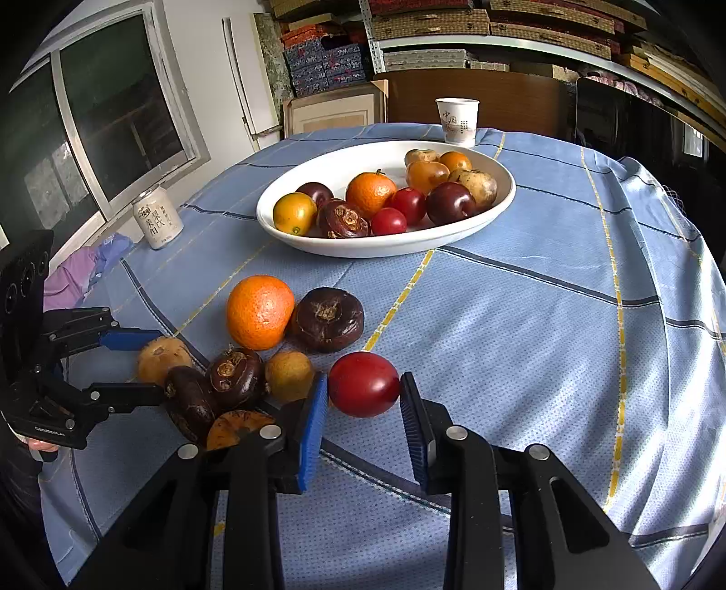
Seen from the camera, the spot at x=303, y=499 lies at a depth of 11.1cm.
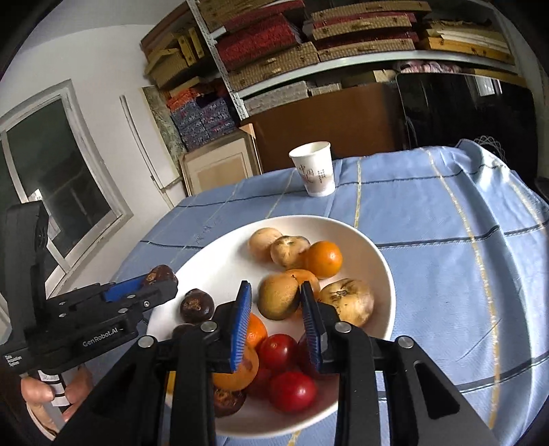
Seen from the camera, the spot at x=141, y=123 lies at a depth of 113.7cm.
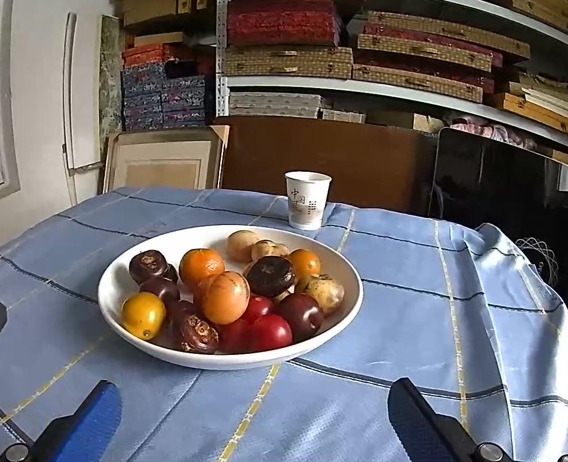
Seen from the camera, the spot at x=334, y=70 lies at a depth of 122.8cm.
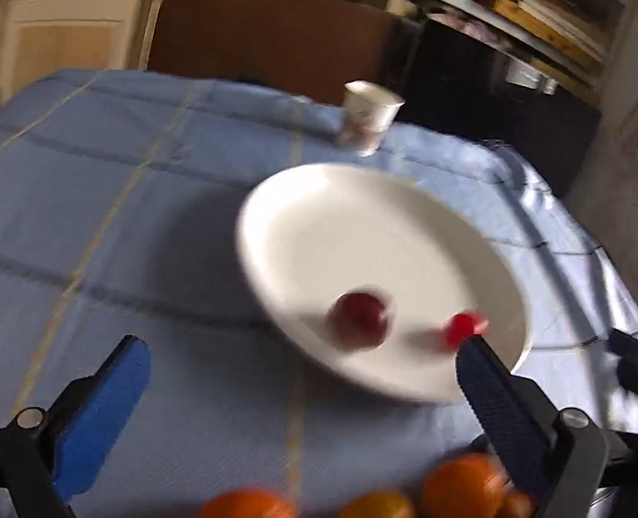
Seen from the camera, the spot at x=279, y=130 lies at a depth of 48.0cm.
